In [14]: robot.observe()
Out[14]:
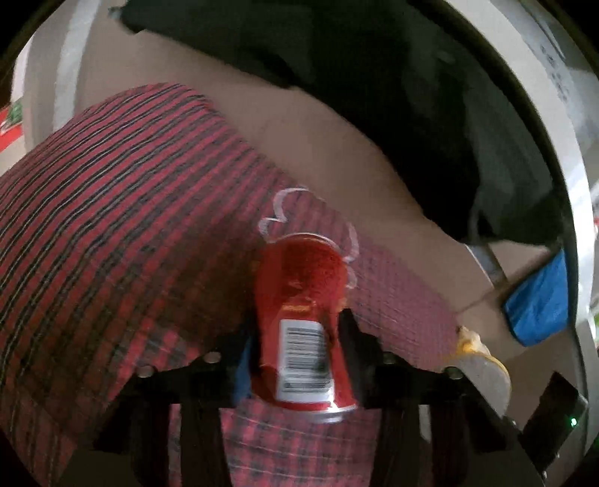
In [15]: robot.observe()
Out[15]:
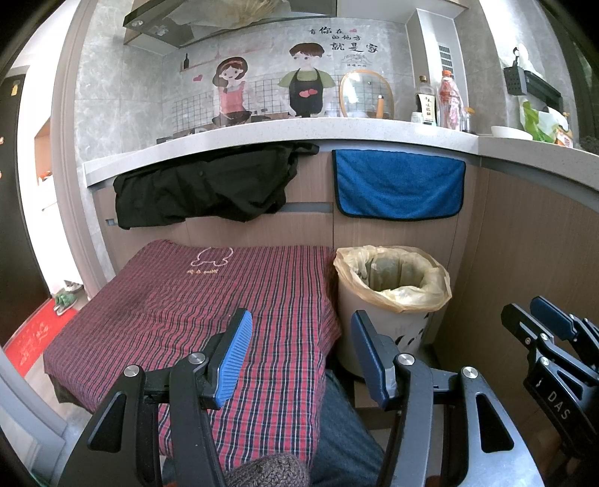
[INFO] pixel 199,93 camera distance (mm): 930
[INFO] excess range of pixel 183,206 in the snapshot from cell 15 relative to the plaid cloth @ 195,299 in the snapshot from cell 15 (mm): 180
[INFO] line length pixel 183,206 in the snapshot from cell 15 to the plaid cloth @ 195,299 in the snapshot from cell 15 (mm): 322
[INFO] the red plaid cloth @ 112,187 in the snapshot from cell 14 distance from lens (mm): 127
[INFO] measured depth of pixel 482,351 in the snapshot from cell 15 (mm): 430
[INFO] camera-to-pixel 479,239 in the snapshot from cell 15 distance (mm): 493
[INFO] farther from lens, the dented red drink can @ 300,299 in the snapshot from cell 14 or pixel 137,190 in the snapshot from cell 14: pixel 137,190 in the snapshot from cell 14
